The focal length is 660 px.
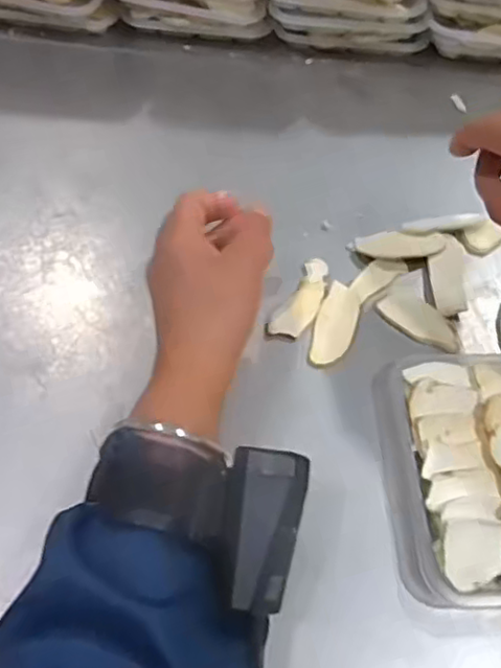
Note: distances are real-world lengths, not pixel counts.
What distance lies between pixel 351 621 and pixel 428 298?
0.663ft

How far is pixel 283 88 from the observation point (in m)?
0.549

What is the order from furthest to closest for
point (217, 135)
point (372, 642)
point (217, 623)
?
point (217, 135), point (372, 642), point (217, 623)

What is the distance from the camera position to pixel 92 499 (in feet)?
1.045

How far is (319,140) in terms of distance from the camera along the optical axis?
528mm

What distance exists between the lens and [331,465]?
0.389 m

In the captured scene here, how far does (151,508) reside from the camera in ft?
1.024

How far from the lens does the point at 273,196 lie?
494 millimetres

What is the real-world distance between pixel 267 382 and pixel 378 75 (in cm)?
31.5

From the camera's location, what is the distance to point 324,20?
1.730 ft

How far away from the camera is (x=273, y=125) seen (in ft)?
1.747

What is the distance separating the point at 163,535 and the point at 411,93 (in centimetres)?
42.2

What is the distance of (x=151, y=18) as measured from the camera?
1.811 ft

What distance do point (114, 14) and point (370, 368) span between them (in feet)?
1.264

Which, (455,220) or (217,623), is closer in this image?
(217,623)

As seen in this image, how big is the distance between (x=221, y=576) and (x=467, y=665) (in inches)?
5.54

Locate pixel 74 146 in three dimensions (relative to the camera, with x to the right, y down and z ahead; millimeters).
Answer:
(-141, -151, 514)

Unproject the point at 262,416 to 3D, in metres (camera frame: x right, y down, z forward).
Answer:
(0.007, 0.047, 0.401)

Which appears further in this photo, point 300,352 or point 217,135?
point 217,135

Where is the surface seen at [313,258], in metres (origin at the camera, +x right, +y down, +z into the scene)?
(0.044, -0.053, 0.456)

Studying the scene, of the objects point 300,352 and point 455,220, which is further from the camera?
point 455,220

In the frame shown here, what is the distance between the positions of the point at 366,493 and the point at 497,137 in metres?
0.207

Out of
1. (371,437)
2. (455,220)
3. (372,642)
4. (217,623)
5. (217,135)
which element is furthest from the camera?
(217,135)
